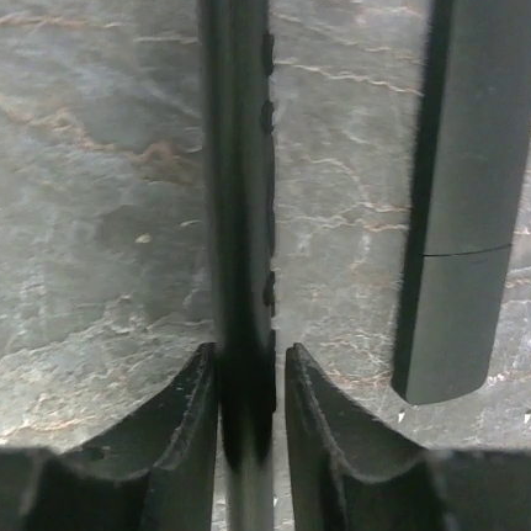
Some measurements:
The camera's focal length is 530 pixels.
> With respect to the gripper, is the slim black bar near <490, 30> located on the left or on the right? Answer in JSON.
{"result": "right"}
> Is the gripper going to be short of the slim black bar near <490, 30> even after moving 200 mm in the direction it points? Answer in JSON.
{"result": false}
